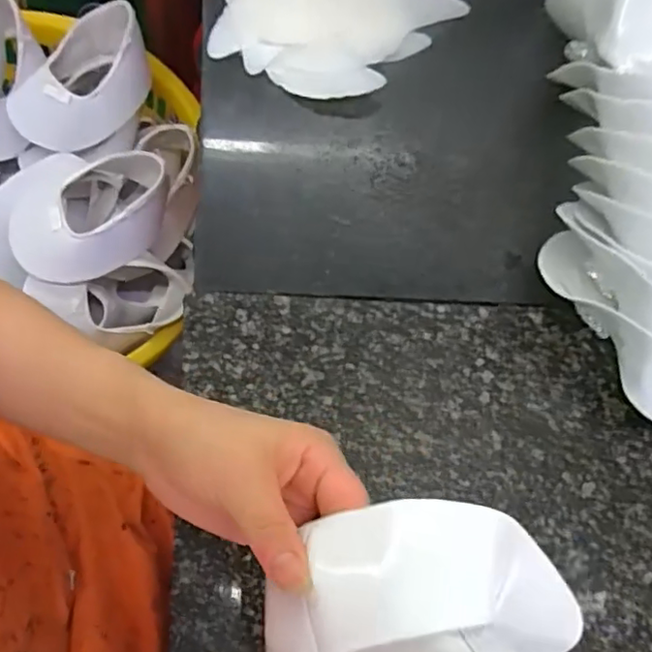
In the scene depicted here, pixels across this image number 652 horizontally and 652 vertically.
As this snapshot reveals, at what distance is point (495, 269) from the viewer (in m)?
0.463

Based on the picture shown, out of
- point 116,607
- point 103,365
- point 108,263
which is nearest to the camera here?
point 103,365

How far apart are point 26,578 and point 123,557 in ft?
0.259

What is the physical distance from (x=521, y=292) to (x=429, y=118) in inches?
6.14

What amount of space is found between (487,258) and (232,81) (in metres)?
0.238

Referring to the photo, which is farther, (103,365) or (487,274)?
(487,274)

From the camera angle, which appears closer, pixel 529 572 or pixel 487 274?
pixel 529 572

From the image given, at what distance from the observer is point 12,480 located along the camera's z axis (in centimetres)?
41.5

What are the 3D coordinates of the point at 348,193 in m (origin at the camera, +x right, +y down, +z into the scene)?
(0.011, -0.091, 0.474)

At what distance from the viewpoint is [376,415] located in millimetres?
400

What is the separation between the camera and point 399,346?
1.387ft

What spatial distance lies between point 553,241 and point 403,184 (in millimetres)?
112

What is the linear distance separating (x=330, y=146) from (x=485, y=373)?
20.5 cm

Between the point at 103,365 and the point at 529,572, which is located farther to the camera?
the point at 103,365

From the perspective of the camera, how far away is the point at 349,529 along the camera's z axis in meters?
0.237

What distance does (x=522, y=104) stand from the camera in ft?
1.743

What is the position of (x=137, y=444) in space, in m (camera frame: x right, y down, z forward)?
(-0.093, 0.058, 0.276)

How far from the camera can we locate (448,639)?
7.84 inches

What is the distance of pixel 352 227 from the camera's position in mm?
464

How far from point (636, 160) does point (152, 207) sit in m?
0.413

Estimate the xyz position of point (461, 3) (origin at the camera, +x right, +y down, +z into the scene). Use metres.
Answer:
(0.099, -0.247, 0.564)

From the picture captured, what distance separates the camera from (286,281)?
44.4 centimetres

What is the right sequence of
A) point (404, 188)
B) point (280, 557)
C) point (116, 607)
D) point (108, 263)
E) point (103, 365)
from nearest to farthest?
point (280, 557) → point (103, 365) → point (116, 607) → point (404, 188) → point (108, 263)
